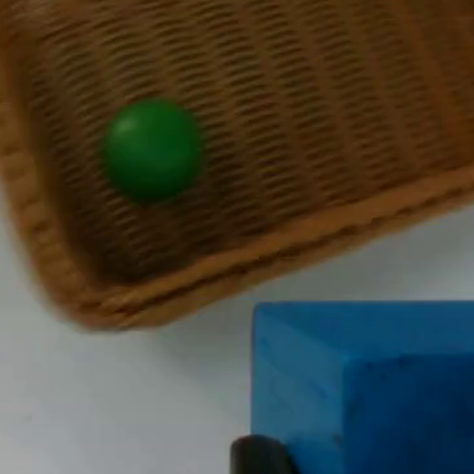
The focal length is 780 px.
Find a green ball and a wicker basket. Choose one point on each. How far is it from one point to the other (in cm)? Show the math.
Green ball: pixel (153, 137), depth ~ 32.9 cm
Wicker basket: pixel (371, 90), depth ~ 39.0 cm
Gap in the image plane ~ 11.2 cm
Depth gap = 39.0 - 32.9 = 6.1 cm
Straight-line distance = sqrt(gap in the image plane**2 + depth gap**2) = sqrt(11.2**2 + 6.1**2) = 12.8 cm
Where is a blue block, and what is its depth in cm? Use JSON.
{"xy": [417, 414], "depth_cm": 8.9}
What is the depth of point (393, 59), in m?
0.396
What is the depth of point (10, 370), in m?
0.348
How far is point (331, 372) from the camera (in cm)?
9.3
